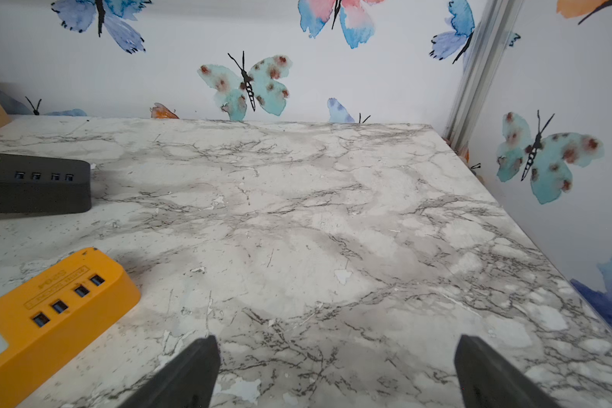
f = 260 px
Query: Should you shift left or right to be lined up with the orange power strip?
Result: left
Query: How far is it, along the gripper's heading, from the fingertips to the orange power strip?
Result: approximately 40 millimeters
